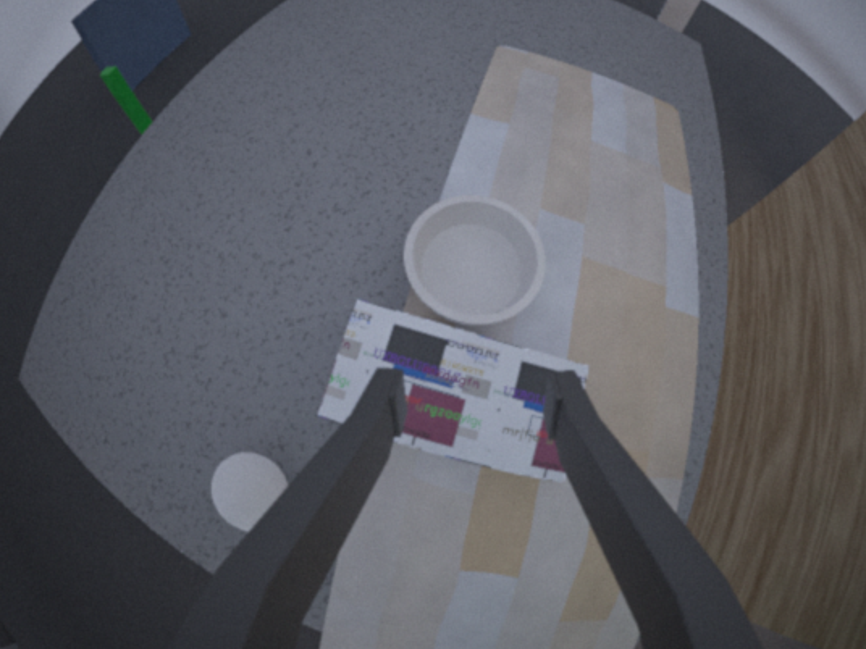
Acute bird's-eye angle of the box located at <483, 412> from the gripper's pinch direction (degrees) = 14
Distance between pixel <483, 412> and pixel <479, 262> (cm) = 9.6
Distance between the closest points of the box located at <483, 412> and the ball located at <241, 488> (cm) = 4.0
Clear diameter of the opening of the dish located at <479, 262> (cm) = 7.2
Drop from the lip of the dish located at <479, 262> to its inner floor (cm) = 1.9
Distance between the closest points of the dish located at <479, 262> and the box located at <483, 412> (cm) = 0.7
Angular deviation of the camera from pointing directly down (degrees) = 15
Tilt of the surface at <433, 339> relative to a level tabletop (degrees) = 0
